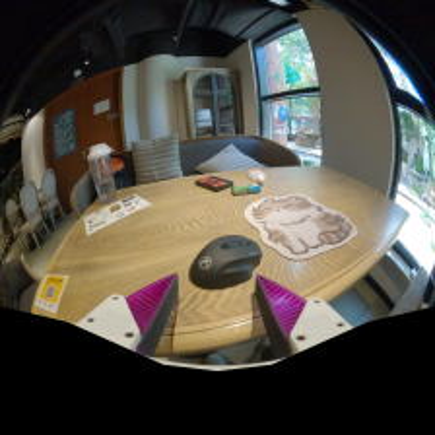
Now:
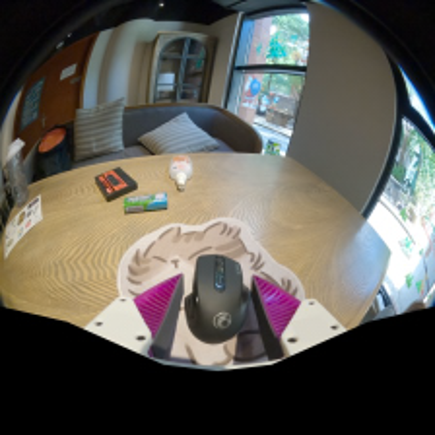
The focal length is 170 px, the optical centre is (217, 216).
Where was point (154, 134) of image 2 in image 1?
[210, 163]
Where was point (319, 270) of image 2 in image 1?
[355, 213]
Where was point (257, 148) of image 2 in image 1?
[297, 163]
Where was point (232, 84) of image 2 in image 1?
[262, 114]
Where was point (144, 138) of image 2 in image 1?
[202, 167]
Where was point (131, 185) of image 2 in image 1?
[229, 183]
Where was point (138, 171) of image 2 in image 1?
[226, 178]
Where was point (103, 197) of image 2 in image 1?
[209, 190]
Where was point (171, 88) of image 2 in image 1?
[210, 123]
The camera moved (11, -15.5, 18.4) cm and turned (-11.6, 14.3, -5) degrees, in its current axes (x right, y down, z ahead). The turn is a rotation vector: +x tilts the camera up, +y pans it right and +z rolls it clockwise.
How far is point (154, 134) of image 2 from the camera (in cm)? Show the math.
Match in image 1: (210, 163)
Lens distortion: too large to triangulate
Depth by eye ≈ 107.0 cm
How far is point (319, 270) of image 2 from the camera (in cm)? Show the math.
Match in image 1: (355, 213)
Lens distortion: too large to triangulate
Depth by eye ≈ 25.1 cm
